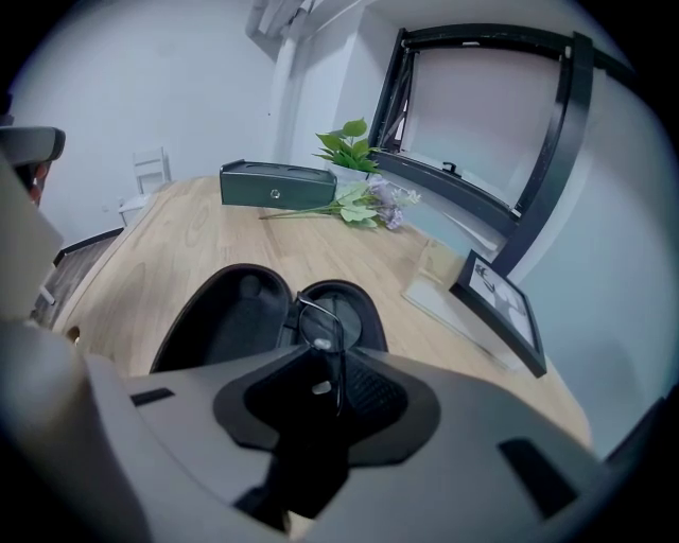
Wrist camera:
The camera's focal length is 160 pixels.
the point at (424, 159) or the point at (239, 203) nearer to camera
the point at (239, 203)
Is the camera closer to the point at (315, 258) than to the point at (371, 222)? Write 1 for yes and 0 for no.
1
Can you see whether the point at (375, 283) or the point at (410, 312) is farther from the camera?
the point at (375, 283)
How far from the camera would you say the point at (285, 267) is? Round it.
8 in
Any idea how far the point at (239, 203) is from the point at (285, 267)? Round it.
9 in
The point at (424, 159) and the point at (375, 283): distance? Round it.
39 in
